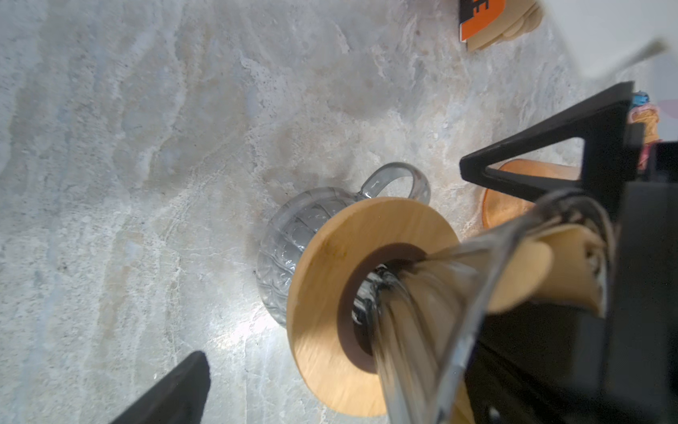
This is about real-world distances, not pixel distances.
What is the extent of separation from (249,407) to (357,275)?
17.4 centimetres

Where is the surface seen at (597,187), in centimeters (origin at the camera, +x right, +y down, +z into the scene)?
(13.2, -1.2, 13.7)

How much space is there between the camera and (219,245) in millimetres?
197

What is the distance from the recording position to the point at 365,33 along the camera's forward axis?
0.23m

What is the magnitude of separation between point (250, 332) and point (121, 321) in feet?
0.28

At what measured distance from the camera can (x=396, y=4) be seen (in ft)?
0.78

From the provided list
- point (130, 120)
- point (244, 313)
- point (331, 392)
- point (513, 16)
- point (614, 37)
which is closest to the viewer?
point (614, 37)

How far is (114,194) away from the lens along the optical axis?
16.9 centimetres

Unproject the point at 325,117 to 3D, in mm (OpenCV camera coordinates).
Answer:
(-11, -72, 221)

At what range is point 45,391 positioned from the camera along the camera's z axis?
16.4 centimetres

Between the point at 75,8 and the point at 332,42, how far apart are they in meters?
0.16

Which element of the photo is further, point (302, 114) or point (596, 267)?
point (302, 114)

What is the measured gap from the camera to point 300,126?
213 millimetres

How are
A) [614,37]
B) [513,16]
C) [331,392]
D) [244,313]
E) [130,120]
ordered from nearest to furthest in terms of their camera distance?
[614,37] → [331,392] → [130,120] → [244,313] → [513,16]

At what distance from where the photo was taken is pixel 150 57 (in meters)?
0.17

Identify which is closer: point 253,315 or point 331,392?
point 331,392

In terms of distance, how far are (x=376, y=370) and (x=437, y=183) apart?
0.20 metres

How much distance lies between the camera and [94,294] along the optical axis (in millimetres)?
170

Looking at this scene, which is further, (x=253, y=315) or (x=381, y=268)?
(x=253, y=315)

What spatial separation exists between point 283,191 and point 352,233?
0.11 m

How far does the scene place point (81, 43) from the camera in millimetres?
156

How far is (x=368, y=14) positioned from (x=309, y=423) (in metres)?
0.34

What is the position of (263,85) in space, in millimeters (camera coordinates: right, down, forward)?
(-56, -88, 199)
